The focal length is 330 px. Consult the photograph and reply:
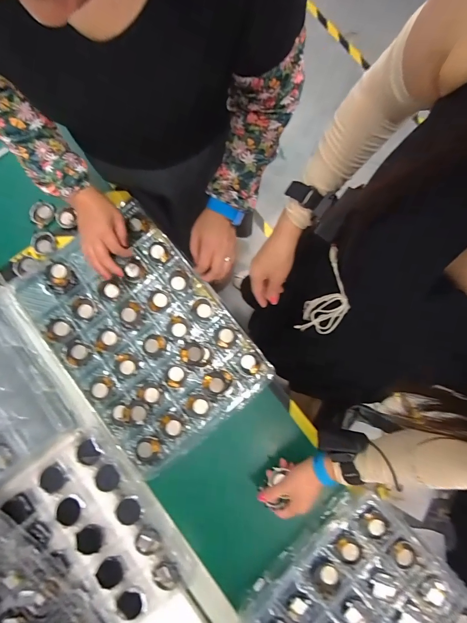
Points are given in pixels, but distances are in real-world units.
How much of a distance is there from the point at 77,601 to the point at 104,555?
2.72 inches

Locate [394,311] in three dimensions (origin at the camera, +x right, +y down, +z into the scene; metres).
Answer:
(0.211, 0.000, 0.436)

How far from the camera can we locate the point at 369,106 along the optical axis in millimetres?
366

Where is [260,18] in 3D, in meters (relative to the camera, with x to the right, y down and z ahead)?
(0.031, -0.337, 0.383)

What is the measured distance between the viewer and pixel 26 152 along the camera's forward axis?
1.652 feet

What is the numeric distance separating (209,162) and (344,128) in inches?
10.68

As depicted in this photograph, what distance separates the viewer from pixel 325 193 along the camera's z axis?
434mm

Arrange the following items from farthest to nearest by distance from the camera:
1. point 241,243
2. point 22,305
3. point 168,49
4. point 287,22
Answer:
point 241,243 → point 22,305 → point 168,49 → point 287,22

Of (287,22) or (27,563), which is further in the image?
(27,563)

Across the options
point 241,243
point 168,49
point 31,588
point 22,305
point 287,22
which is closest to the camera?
point 287,22

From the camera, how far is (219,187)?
0.55 metres

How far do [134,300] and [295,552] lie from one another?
0.52 m

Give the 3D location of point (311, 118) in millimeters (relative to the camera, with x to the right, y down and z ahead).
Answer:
(381, -943, 1623)

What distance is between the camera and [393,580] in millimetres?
543

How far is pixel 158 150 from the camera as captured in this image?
0.56 m

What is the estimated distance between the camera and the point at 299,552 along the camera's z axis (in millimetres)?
544

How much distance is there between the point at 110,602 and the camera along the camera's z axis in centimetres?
56.0

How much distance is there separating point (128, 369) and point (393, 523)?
52.9 centimetres

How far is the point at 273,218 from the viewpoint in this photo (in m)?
1.51

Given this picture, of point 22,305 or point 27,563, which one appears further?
point 22,305

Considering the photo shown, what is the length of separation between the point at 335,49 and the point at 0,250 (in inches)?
67.59

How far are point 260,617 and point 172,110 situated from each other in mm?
813

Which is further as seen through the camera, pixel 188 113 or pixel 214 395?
pixel 214 395
